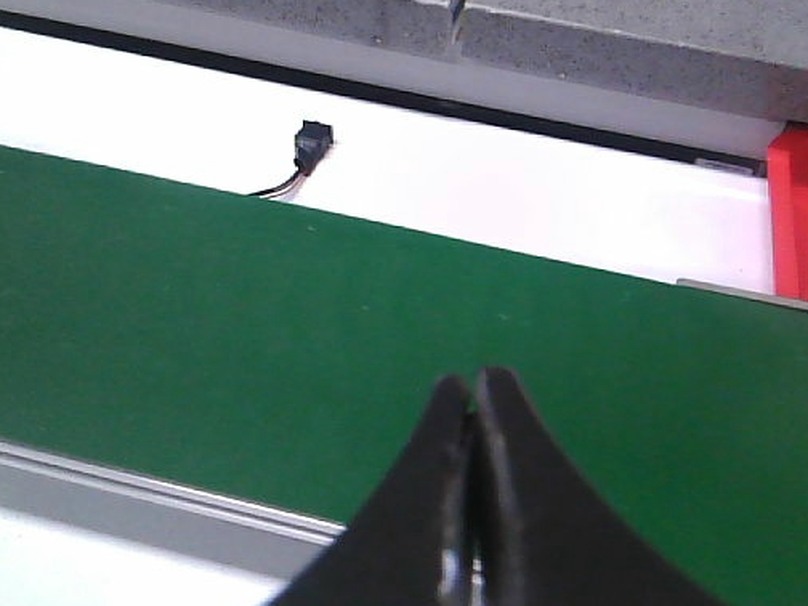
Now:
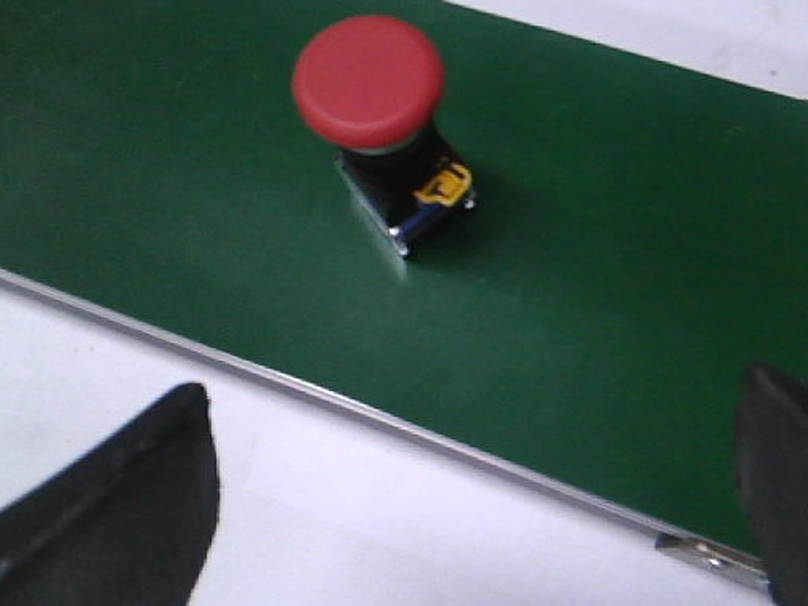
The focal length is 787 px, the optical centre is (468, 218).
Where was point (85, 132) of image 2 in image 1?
[54, 321]
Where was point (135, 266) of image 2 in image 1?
[96, 421]
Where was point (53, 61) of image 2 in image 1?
[28, 271]
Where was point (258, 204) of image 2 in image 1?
[203, 366]
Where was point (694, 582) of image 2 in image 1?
out of view
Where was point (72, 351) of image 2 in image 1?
[6, 537]
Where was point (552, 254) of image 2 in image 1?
hidden
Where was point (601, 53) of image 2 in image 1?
[466, 246]
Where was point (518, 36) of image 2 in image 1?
[404, 237]
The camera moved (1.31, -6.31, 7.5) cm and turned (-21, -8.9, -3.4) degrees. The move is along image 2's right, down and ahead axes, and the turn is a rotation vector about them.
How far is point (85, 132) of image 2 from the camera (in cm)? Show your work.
Match in image 1: (54, 321)
Lens distortion: small
Without the rotation = (54, 321) rotated by (21, 8.9, 3.4) degrees = (196, 10)
Disparity in y = 10 - 132 = -122 px
Pixels from centre = 10 - 218 = -208 px
Depth = (focal length * move down - pixels from centre * move ahead) / disparity = (787 * (-6.31) - (-208) * 7.5) / (-122) = (-4965.97 - (-1560)) / (-122) = -3405.97 / (-122) = 27.9 cm
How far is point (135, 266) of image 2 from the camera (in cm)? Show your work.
Match in image 1: (96, 421)
Lens distortion: small
Without the rotation = (96, 421) rotated by (21, 8.9, 3.4) degrees = (241, 107)
Disparity in y = 107 - 266 = -159 px
Pixels from centre = 107 - 218 = -111 px
Depth = (focal length * move down - pixels from centre * move ahead) / disparity = (787 * (-6.31) - (-111) * 7.5) / (-159) = (-4965.97 - (-832.5)) / (-159) = -4133.47 / (-159) = 26.0 cm
